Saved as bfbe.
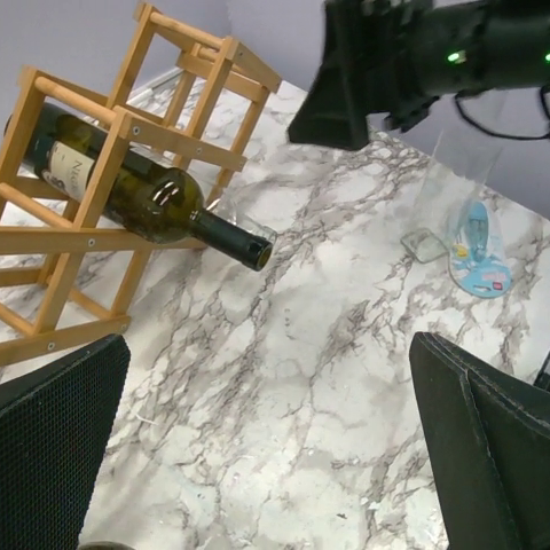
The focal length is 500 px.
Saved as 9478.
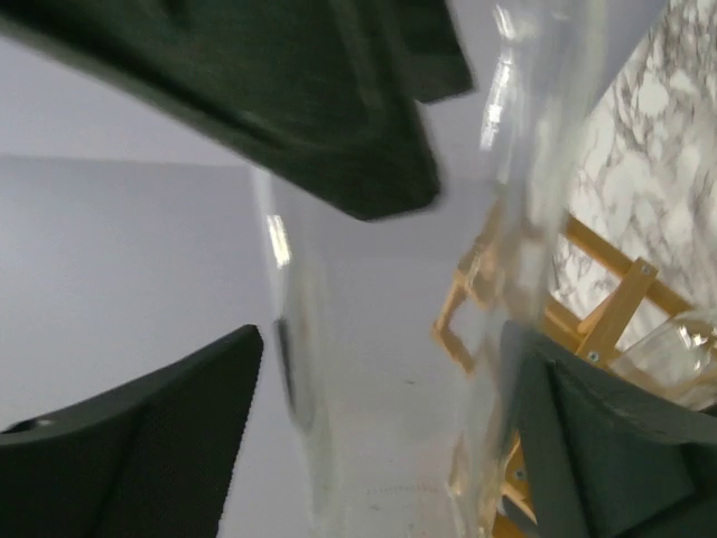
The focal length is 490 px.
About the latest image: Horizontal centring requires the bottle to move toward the left.
